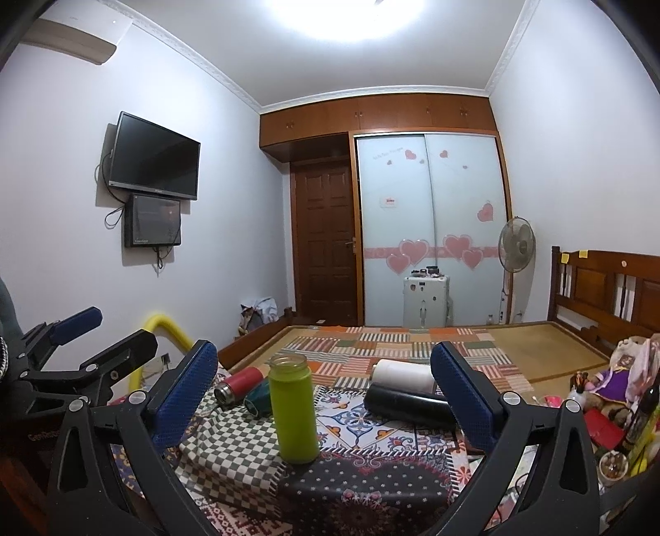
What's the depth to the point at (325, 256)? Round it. 311 centimetres.
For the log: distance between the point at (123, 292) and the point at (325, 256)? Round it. 235 centimetres.
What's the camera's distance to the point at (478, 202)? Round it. 201 centimetres.
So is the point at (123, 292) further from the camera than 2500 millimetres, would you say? No.
